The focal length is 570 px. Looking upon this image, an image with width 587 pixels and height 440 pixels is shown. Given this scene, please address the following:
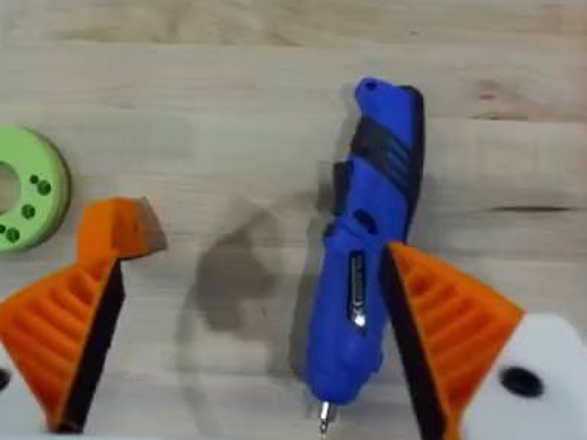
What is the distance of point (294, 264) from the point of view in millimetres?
384

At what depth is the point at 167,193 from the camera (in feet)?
1.26

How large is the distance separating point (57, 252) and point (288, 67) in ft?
0.67

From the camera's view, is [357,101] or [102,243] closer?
[102,243]

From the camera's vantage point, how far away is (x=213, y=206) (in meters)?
0.38

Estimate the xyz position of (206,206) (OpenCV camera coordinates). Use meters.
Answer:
(-0.060, -0.010, 0.384)

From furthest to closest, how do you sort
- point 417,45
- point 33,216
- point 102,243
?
point 417,45 > point 33,216 > point 102,243

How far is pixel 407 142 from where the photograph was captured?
13.85 inches

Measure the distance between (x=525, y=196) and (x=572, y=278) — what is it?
0.06m

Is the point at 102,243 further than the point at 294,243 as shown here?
No

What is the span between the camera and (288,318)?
1.259 ft

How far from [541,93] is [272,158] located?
18.1 centimetres

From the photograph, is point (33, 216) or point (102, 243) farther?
point (33, 216)

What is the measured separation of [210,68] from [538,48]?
0.22 meters

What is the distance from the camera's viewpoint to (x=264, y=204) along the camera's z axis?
1.263ft

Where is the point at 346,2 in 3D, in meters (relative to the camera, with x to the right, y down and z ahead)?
(0.035, -0.147, 0.389)

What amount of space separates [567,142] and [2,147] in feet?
1.23

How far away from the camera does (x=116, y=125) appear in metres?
0.38

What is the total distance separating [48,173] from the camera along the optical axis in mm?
362

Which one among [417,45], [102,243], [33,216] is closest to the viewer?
[102,243]

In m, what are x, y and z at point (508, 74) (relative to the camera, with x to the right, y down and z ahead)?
(0.141, -0.096, 0.391)

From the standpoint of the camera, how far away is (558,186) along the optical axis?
0.39 m
